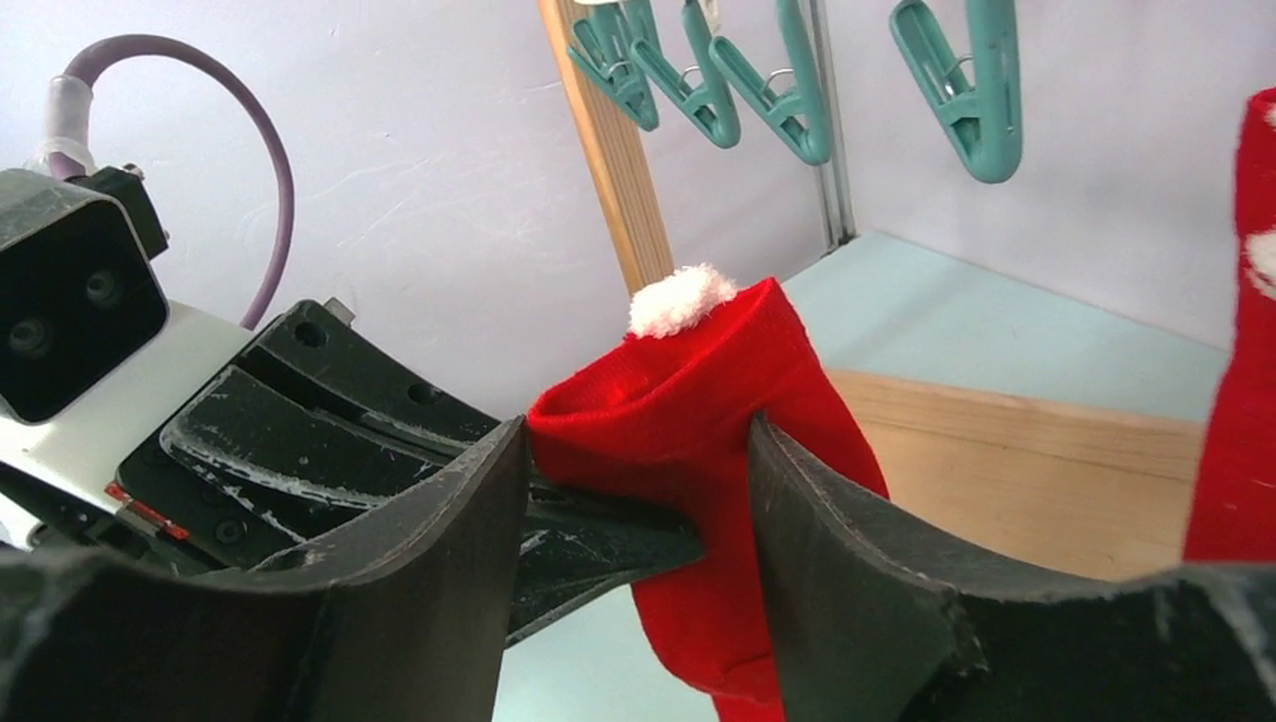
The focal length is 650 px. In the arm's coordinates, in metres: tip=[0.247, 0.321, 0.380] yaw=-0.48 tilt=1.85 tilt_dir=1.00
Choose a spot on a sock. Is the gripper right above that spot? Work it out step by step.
Sock: pixel (640, 424)
Where the gripper would land: (636, 434)
Error right in the image ≈ 0.003 m
Error up in the image ≈ -0.008 m
Image right, in the arm's axes = (cos(yaw), sin(yaw)) = (cos(-0.48), sin(-0.48)) = (0.887, -0.462)
Image up, in the arm's axes = (-sin(yaw), cos(yaw)) = (0.462, 0.887)
Move = error right * image right + error up * image up = 0.003 * (0.887, -0.462) + (-0.008) * (0.462, 0.887) = (-0.001, -0.008) m
Target = tip + move = (0.247, 0.321) + (-0.001, -0.008) = (0.246, 0.313) m
Length of the move = sqrt((-0.001)^2 + (-0.008)^2) = 0.008 m
Lined up (within 0.02 m)? 0.008 < 0.02, so yes
